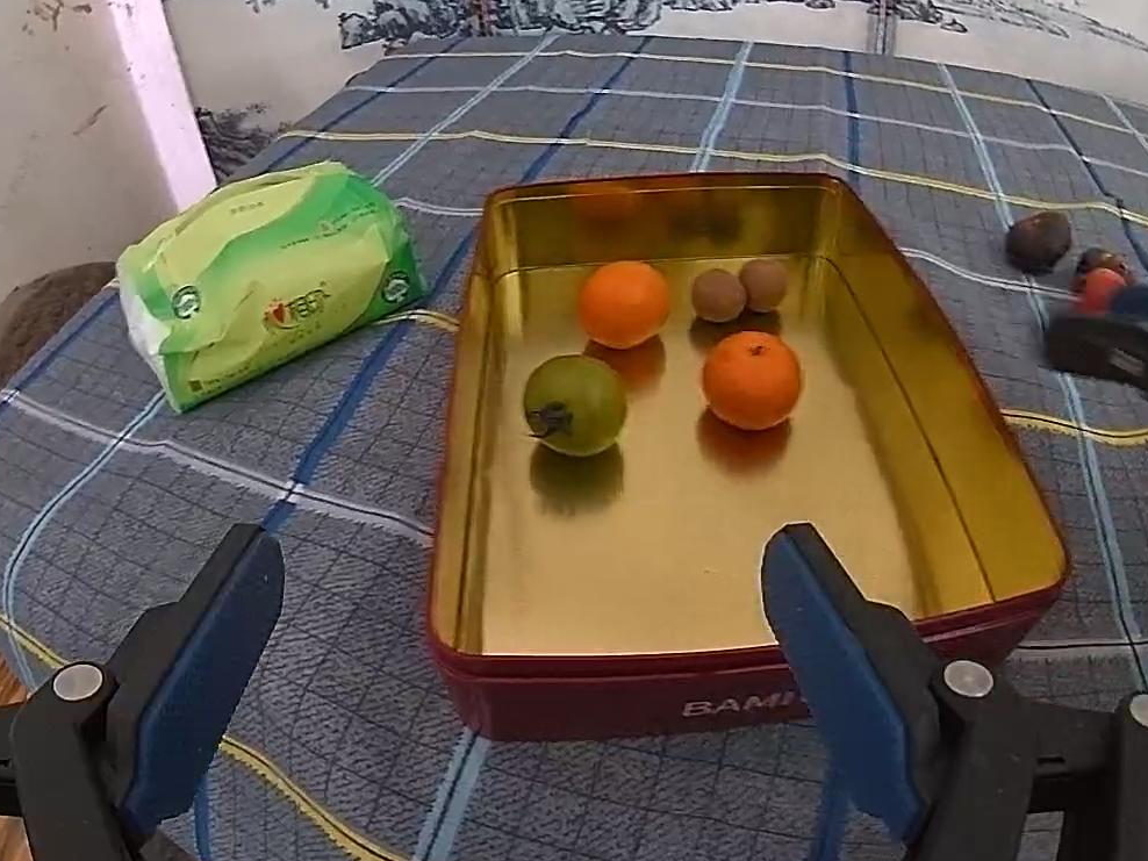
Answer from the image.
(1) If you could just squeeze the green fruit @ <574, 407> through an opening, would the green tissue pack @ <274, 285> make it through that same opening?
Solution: No.
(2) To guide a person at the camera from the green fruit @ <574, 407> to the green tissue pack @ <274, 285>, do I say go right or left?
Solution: Left.
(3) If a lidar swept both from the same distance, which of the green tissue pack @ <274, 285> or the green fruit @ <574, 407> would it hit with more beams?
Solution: The green tissue pack.
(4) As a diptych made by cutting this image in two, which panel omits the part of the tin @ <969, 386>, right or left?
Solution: Left.
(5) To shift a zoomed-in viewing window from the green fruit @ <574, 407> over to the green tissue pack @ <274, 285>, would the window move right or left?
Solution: Left.
